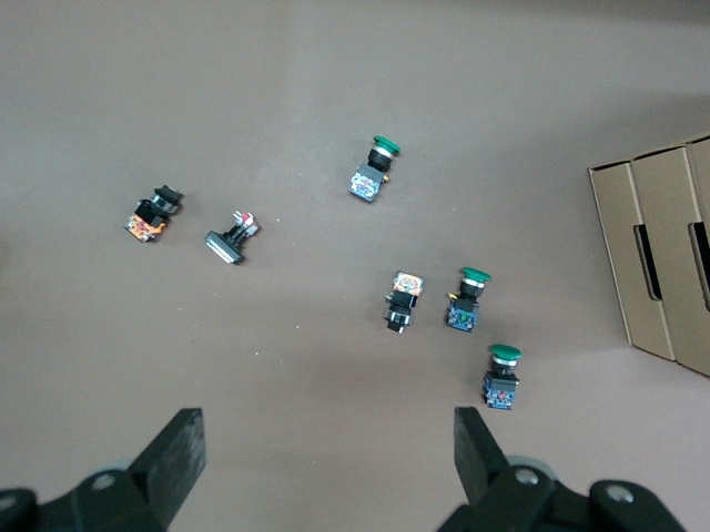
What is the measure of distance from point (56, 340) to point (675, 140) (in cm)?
87.1

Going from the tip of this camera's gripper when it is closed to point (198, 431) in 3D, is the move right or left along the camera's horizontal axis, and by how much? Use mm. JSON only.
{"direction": "left", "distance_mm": 44}

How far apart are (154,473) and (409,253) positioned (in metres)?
0.47

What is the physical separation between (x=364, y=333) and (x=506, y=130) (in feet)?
1.06

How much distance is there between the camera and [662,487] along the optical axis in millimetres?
577

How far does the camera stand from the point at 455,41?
54.5 cm

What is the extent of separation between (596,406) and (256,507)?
488 millimetres

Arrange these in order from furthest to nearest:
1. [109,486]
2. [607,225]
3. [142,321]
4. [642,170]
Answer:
[142,321], [607,225], [642,170], [109,486]

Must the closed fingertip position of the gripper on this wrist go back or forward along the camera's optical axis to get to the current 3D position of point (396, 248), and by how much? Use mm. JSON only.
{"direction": "forward", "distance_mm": 403}

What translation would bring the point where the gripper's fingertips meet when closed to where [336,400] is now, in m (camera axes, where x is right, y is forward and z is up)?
(-0.018, 0.422, -0.122)

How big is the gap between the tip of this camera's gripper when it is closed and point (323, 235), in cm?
42.0

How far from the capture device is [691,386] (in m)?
0.57

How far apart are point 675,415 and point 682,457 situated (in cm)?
5.9

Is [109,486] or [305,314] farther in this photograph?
[305,314]

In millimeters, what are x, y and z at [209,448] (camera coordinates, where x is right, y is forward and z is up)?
(-208, 597, -253)

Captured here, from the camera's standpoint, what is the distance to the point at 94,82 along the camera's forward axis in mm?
565

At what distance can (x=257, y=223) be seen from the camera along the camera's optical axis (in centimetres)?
57.1

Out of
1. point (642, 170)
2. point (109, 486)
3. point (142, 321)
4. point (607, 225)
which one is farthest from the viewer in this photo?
point (142, 321)

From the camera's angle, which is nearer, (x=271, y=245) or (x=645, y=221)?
(x=645, y=221)

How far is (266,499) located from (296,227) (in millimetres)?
383

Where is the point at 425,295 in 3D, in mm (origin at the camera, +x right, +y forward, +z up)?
(90, 570, -37)

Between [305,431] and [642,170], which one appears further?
[305,431]

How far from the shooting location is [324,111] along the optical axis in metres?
0.56

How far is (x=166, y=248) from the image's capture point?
57.8 centimetres

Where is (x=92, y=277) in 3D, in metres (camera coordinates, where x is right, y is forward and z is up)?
(-0.364, 0.585, -0.014)

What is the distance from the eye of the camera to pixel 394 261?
568 mm

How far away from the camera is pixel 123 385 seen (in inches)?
23.41
